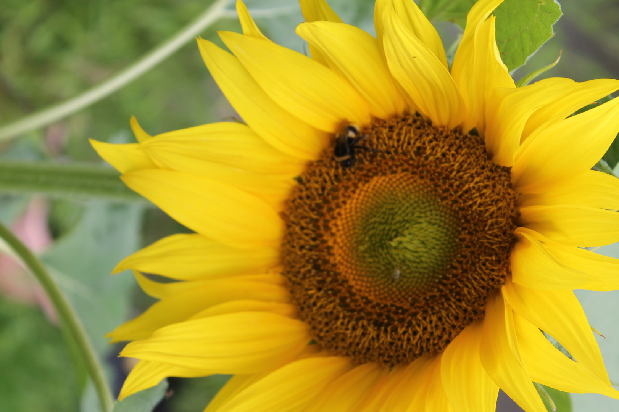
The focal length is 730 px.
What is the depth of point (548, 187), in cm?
23.0
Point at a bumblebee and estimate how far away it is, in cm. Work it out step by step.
Pixel: (347, 144)
Endpoints: (345, 167), (350, 124)
Size in pixels = sqrt((350 - 345)^2 + (167 - 124)^2) = 43 px
Actual size: about 1.6 cm
Distance from the camera = focal length * actual size / size in pixels = 730 * 1.6 / 43 = 27.2 cm
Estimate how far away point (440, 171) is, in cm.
26.0
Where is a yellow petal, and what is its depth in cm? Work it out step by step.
Pixel: (224, 343)
Endpoints: (121, 353), (310, 338)
Size in pixels = sqrt((310 - 121)^2 + (353 - 338)^2) = 190 px
Actual size: about 6.9 cm
Distance from the camera = focal length * actual size / size in pixels = 730 * 6.9 / 190 = 26.5 cm
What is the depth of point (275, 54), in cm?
25.2
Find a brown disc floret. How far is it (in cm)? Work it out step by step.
Pixel: (399, 242)
Endpoints: (319, 342), (479, 138)
Size in pixels = sqrt((479 - 319)^2 + (342 - 138)^2) = 259 px
Actual size: about 9.4 cm
Distance from the camera = focal length * actual size / size in pixels = 730 * 9.4 / 259 = 26.5 cm
